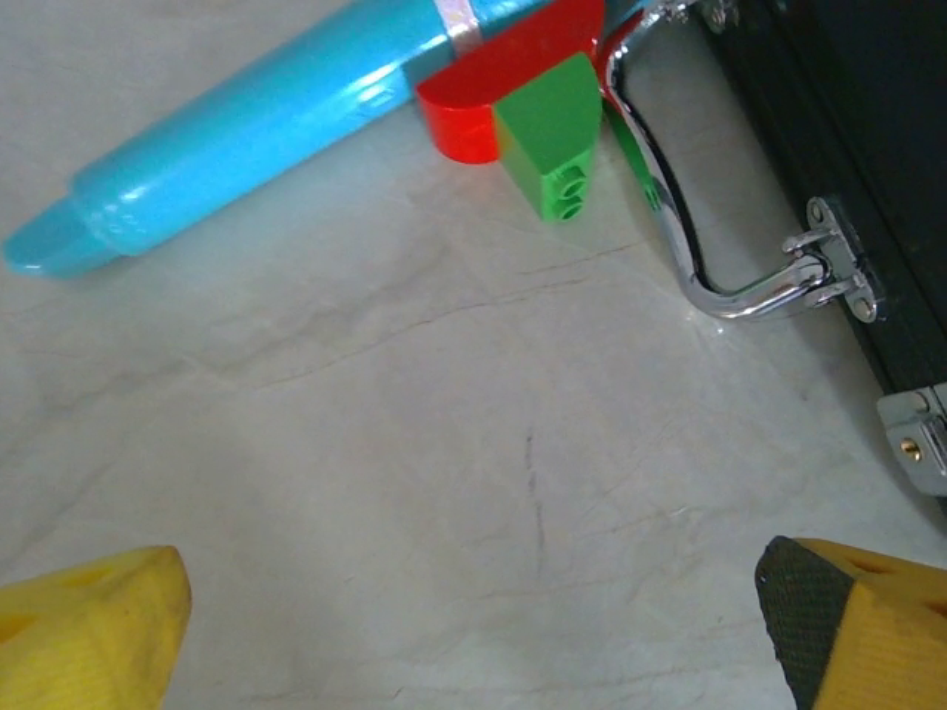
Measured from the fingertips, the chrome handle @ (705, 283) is 12.4 cm away.
